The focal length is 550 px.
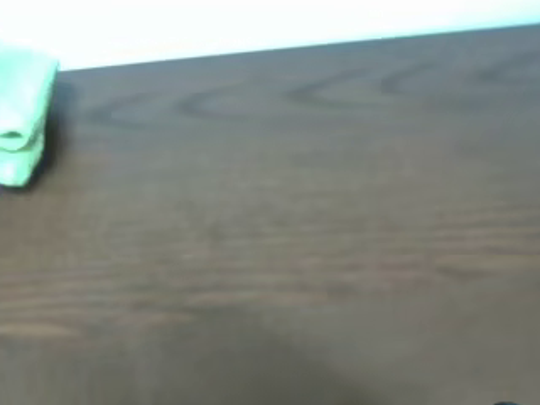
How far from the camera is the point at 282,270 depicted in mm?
383

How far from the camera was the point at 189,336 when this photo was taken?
340 mm

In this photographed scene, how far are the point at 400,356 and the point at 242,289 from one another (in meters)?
0.11

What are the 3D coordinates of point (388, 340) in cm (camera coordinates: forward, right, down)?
(34.3, 7.3, 8.6)

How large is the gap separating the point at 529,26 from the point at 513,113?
0.20 metres

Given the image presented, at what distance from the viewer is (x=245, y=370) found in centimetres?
32.4

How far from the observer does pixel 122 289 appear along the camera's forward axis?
0.37 metres

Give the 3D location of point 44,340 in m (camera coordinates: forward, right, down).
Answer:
(0.333, -0.144, 0.088)

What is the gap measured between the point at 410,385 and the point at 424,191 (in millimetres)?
177

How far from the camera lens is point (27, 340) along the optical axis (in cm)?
33.3

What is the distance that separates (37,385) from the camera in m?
0.31

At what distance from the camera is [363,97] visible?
0.55m

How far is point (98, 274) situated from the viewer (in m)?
0.38

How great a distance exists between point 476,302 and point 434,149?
16.7 cm

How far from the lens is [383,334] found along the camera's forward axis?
346 millimetres

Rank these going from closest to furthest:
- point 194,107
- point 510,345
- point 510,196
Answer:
point 510,345, point 510,196, point 194,107

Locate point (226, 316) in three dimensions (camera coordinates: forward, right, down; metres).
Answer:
(0.353, -0.029, 0.074)

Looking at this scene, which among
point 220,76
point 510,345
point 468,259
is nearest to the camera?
point 510,345

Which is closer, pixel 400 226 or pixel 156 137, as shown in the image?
pixel 400 226

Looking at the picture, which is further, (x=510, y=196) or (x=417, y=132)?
(x=417, y=132)

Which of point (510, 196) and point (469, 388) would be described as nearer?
point (469, 388)

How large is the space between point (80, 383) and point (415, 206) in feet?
0.91

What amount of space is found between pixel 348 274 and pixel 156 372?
0.481ft
